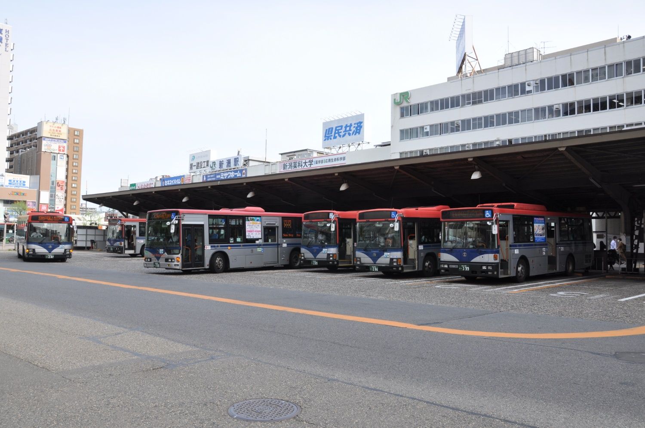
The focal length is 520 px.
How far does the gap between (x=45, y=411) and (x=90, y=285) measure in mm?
12632

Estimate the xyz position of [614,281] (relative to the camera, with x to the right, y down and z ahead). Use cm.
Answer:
(1151, 267, 2052)

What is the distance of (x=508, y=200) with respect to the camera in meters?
31.0

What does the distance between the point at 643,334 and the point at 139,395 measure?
8257 millimetres

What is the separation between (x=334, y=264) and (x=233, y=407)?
20.0 meters

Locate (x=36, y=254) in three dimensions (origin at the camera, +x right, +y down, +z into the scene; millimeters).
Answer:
(-16537, 2348, 30062)

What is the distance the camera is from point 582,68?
4594 cm

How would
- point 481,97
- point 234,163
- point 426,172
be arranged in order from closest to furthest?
point 426,172
point 481,97
point 234,163

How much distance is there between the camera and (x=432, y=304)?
13000 millimetres

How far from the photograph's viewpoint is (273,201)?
130 feet

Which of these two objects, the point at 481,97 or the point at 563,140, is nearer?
the point at 563,140

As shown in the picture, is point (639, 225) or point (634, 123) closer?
point (639, 225)

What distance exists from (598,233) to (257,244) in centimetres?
3689

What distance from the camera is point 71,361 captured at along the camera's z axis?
6.59m

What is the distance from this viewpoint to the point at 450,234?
65.9ft

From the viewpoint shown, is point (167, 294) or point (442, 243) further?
point (442, 243)

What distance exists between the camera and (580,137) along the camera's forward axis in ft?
62.4

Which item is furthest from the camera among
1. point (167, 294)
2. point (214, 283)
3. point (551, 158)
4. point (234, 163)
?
point (234, 163)

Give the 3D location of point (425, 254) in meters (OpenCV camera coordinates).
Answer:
(4.50, 1.77, 22.62)

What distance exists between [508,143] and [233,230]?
119ft

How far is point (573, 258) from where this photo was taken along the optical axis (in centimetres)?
2383

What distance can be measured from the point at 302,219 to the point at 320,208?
1277cm

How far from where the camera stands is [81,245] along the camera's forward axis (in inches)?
2125
